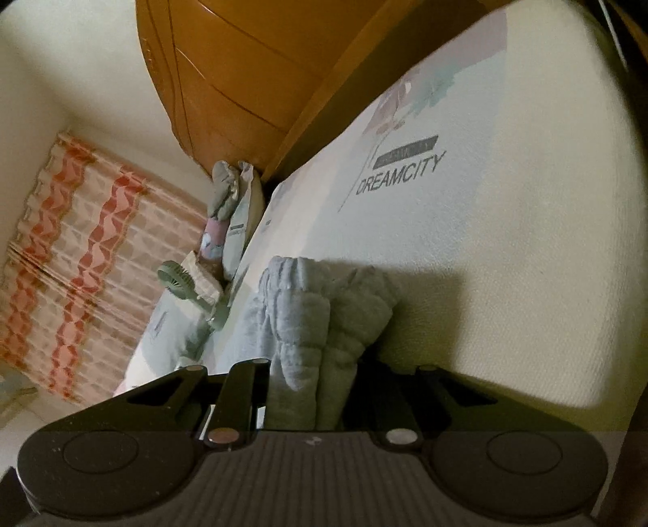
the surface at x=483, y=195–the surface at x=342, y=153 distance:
1.0 feet
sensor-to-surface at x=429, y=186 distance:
0.5 feet
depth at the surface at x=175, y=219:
7.8 feet
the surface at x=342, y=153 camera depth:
1.3 feet
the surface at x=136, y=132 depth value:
6.1 feet
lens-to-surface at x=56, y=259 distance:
6.6 feet
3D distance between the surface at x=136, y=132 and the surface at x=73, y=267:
4.3 feet
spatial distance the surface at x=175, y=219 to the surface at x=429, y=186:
8.5 feet
